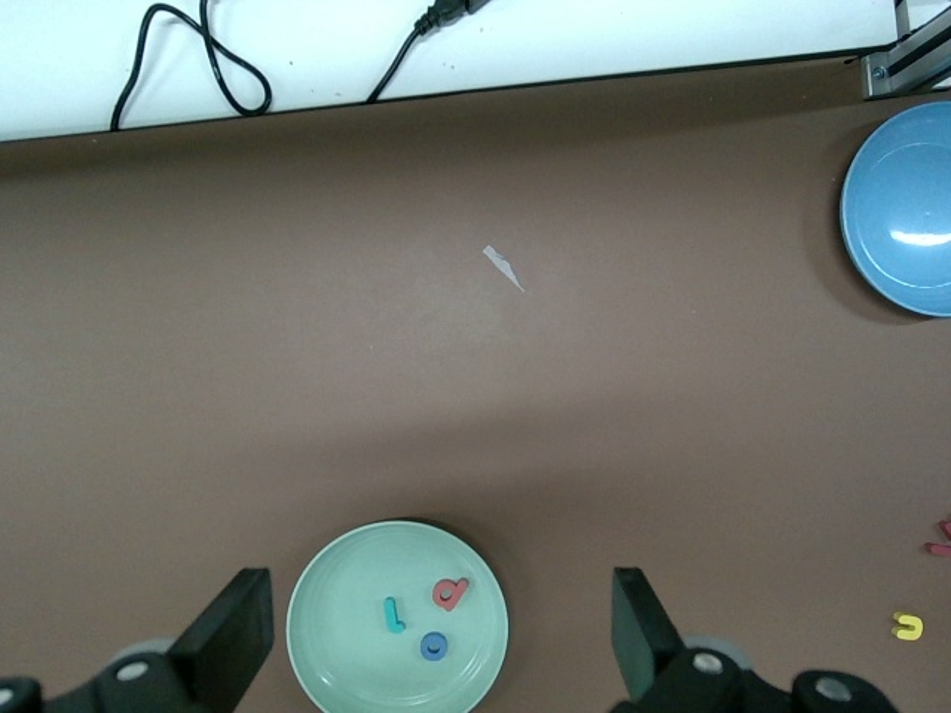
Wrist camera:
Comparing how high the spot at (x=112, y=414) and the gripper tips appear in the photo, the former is higher.
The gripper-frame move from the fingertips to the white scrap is 0.020 m to the right, 0.133 m up and 0.388 m forward.
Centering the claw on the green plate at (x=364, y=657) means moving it 0.097 m to the left and 0.241 m down.
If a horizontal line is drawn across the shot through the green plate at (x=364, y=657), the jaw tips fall above it.
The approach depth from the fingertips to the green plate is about 0.345 m.
